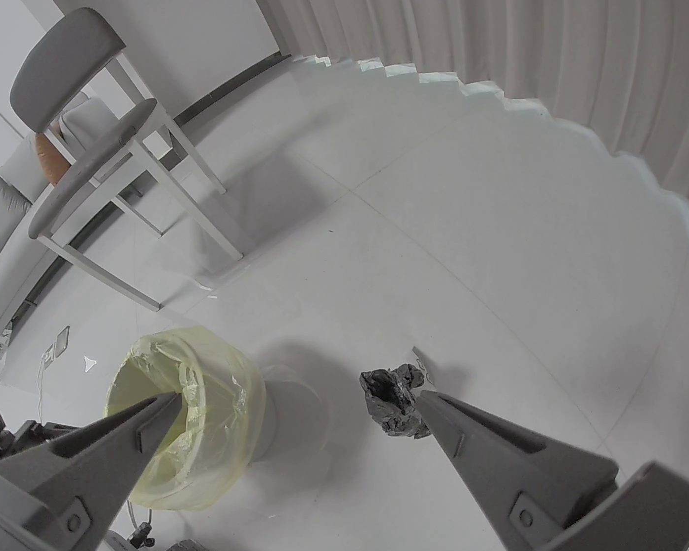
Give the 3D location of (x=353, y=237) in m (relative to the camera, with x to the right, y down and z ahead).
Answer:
(0.024, -0.091, 0.623)

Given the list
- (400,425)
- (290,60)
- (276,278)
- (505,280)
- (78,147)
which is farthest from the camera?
(290,60)

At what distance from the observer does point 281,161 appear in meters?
0.879

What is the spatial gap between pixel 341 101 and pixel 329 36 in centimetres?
62.8

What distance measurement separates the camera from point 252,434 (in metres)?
0.276

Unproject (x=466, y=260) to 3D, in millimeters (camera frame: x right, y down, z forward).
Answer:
(258, -30, 525)

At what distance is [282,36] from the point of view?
1.482 metres

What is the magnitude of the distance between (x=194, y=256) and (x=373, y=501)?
0.813m

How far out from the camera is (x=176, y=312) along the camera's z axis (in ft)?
2.130

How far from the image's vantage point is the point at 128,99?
0.814 metres

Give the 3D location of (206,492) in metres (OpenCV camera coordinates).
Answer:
(-0.155, 0.271, 0.225)

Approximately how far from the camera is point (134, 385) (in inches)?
12.44

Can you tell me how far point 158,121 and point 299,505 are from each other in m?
1.032

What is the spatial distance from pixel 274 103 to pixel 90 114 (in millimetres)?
1059

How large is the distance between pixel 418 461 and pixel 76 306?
1.512 metres

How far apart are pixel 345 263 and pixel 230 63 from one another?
2061mm

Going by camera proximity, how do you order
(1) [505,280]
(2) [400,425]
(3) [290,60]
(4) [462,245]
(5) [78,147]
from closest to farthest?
(2) [400,425] → (1) [505,280] → (4) [462,245] → (5) [78,147] → (3) [290,60]

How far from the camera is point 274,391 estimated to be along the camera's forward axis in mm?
482

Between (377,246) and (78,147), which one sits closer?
(377,246)

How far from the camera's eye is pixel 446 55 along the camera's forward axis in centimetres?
82.3

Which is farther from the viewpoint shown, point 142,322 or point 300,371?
point 142,322

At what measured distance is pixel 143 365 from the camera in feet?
1.048

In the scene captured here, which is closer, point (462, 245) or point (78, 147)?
point (462, 245)
